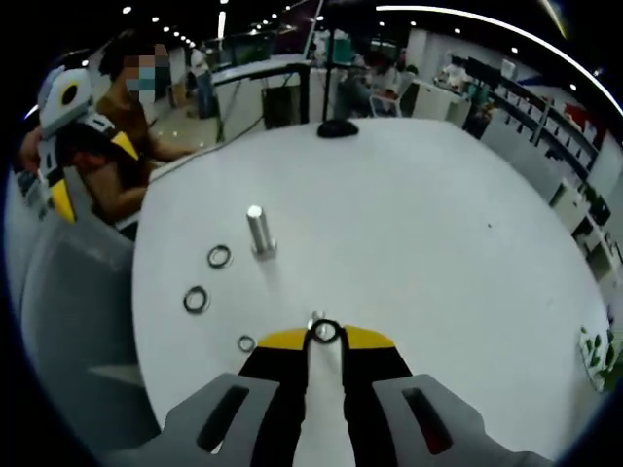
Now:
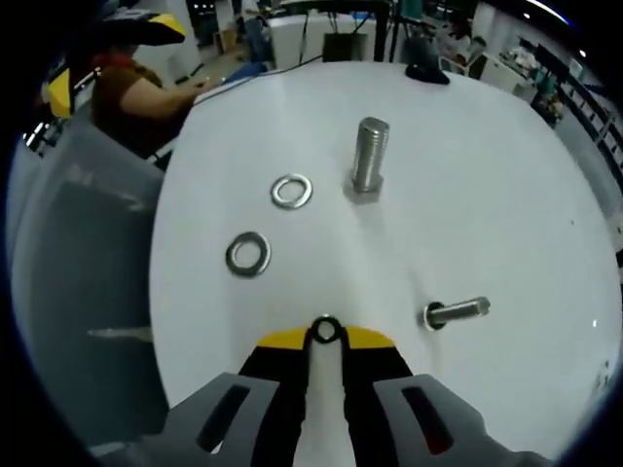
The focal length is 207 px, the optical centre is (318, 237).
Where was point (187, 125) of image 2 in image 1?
[146, 201]
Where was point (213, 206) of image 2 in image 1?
[172, 270]
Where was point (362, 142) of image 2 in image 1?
[252, 225]
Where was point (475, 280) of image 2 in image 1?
[356, 299]
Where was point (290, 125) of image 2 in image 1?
[219, 204]
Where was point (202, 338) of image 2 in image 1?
[174, 356]
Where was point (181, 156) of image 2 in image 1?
[145, 230]
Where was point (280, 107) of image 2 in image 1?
[213, 187]
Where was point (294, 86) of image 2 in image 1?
[224, 163]
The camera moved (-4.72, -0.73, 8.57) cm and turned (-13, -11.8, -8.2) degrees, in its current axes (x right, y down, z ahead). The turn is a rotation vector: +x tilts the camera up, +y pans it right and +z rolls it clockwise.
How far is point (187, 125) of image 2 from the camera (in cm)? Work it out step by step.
Match in image 1: (146, 201)
Lens distortion: too large to triangulate
Estimated depth ≈ 24.9 cm
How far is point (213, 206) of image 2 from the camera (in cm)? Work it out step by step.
Match in image 1: (172, 270)
Lens distortion: too large to triangulate
Estimated depth ≈ 17.1 cm
